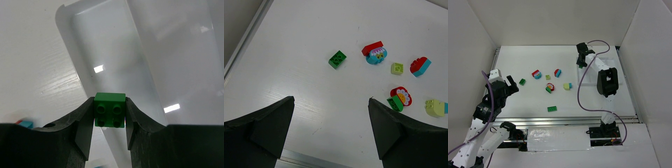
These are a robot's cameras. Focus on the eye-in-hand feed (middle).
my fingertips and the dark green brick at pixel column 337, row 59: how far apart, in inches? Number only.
10.7
